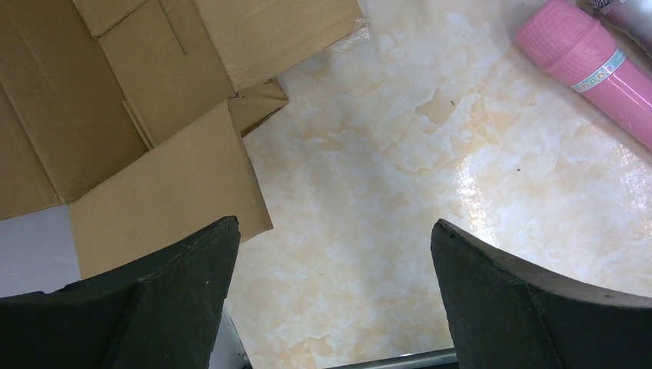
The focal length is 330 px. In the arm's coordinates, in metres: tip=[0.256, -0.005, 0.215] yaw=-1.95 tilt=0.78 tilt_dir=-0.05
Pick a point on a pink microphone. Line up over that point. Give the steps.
Pink microphone: pixel (567, 41)
Where the gripper would land: (392, 177)
Gap right in the picture ≈ 0.131 m
Gap up in the picture ≈ 0.111 m
Picture right, in the arm's axes = (cos(yaw), sin(yaw)) = (cos(-1.95), sin(-1.95)) = (-0.370, -0.929)
Picture up, in the arm's axes = (-sin(yaw), cos(yaw)) = (0.929, -0.370)
Move = gap right × picture right + gap up × picture up = 0.131 × (-0.370, -0.929) + 0.111 × (0.929, -0.370) = (0.055, -0.163) m
Target = tip + move = (0.256, -0.005) + (0.055, -0.163) = (0.311, -0.168) m
Length of the move = √(0.055² + (-0.163)²) = 0.172 m
Lined up already (within 0.02 m)? 0.172 ≥ 0.02, so no
